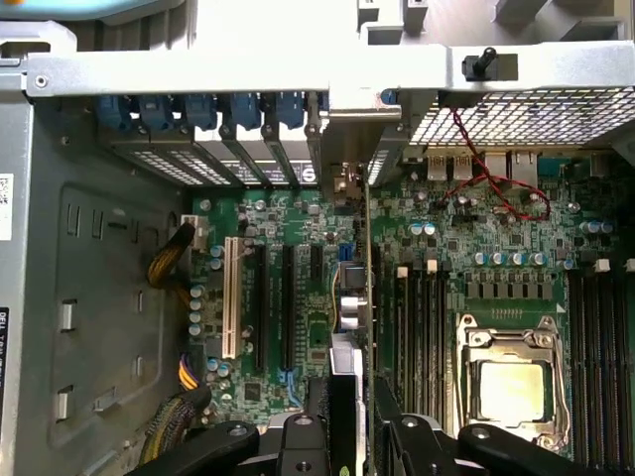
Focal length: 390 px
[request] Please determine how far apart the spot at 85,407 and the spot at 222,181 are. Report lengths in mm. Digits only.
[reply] 160
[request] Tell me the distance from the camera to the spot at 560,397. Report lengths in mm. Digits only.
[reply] 269
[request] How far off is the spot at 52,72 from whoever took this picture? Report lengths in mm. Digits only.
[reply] 145
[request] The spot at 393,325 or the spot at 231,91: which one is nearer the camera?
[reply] spot at 231,91
